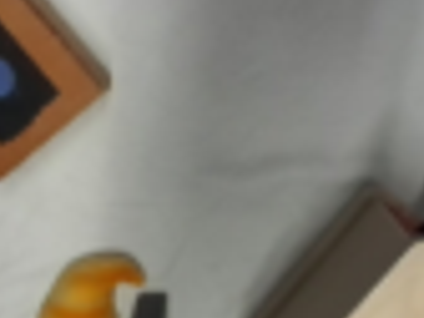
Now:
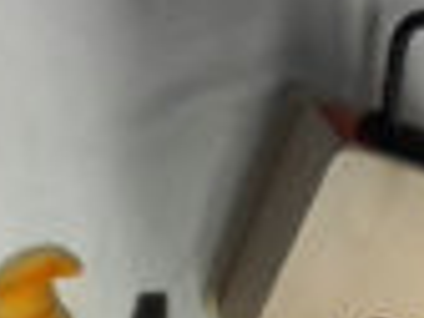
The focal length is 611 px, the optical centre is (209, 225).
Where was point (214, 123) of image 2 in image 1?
[296, 194]
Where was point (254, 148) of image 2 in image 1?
[322, 224]
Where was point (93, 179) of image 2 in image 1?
[182, 209]
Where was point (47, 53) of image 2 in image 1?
[185, 98]
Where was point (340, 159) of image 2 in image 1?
[419, 243]
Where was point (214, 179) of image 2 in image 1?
[281, 239]
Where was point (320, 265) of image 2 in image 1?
out of view
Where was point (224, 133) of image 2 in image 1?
[302, 204]
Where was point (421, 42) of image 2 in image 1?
out of view
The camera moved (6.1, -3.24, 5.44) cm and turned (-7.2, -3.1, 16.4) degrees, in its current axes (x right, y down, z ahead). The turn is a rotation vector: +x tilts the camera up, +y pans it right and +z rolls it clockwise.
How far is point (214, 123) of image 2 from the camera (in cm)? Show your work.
Same point in image 1: (296, 194)
Lens distortion: small
Without the rotation = (296, 194) rotated by (7.2, 3.1, -16.4) degrees = (308, 88)
Parallax in x = 308 - 214 = 94 px
Pixels from centre = 308 - 209 = 99 px
Depth = (focal length * move right - pixels from centre * move ahead) / parallax = (611 * 6.1 - 99 * 5.44) / 94 = (3727.1 - 538.56) / 94 = 3188.54 / 94 = 33.9 cm
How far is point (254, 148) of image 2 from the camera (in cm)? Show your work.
Same point in image 1: (322, 224)
Lens distortion: small
Without the rotation = (322, 224) rotated by (7.2, 3.1, -16.4) degrees = (342, 110)
Parallax in x = 342 - 254 = 88 px
Pixels from centre = 342 - 209 = 133 px
Depth = (focal length * move right - pixels from centre * move ahead) / parallax = (611 * 6.1 - 133 * 5.44) / 88 = (3727.1 - 723.52) / 88 = 3003.58 / 88 = 34.1 cm
